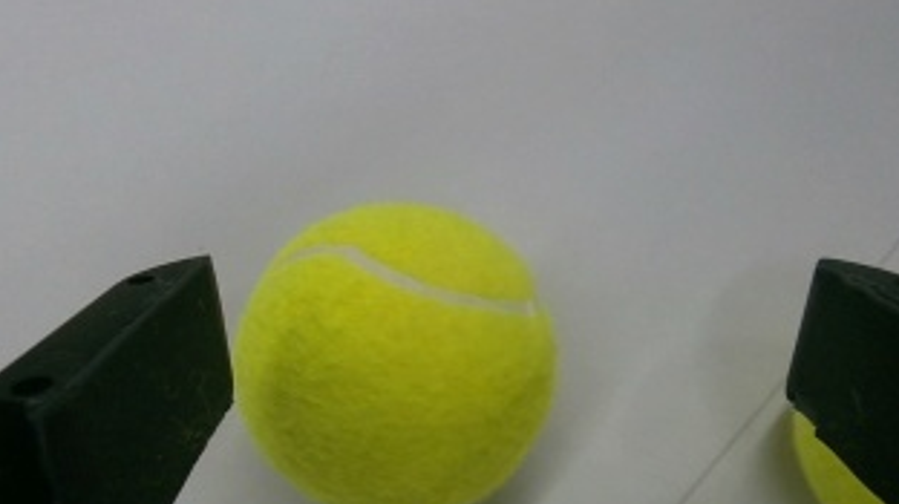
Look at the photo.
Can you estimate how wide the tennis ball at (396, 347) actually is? Roughly 5.8 cm.
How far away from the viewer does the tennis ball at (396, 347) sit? The depth is 10.5 cm.
